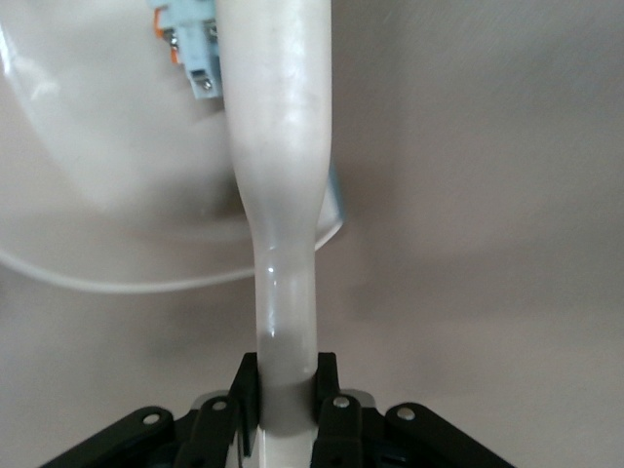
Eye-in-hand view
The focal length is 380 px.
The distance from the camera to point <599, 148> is 0.167 m.
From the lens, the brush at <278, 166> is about 0.147 m away.
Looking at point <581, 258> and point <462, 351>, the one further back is point <462, 351>.
